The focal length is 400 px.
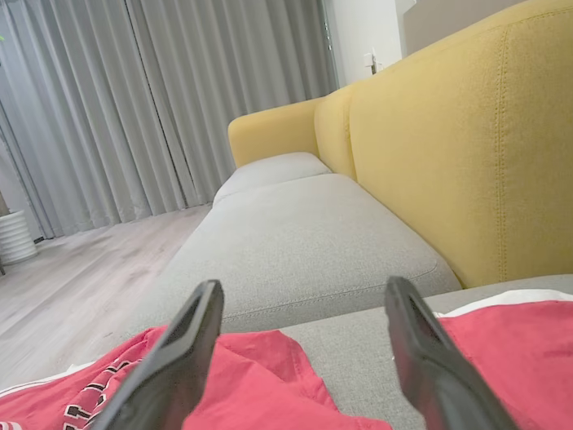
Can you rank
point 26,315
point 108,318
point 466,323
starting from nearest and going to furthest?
point 466,323, point 108,318, point 26,315

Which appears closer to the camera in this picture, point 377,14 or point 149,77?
point 377,14

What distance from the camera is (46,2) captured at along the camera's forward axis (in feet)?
11.188

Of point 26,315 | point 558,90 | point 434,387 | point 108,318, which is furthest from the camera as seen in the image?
point 26,315

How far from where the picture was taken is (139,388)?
7.1 centimetres

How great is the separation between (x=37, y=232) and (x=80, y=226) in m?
0.399

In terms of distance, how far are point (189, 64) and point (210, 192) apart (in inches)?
42.69

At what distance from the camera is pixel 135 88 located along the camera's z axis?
355.3 centimetres

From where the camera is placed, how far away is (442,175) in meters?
0.662

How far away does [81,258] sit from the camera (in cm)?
272.4

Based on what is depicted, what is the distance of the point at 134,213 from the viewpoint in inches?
148.35

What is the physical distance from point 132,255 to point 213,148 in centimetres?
150.0

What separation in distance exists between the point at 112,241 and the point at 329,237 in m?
2.634

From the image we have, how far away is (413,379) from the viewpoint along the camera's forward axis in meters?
0.079

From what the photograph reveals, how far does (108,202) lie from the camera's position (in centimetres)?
374.5

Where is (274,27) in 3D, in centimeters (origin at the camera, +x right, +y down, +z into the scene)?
(-9.7, -153.5, 347.9)

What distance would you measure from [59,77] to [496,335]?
403.6cm

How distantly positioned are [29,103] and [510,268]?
13.259 feet

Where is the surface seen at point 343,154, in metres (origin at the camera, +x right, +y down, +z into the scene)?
(0.242, -0.252, 1.724)

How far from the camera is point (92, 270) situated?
2358 mm

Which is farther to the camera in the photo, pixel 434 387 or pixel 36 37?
pixel 36 37

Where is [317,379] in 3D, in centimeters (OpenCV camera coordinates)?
(2.4, 13.0, 30.5)
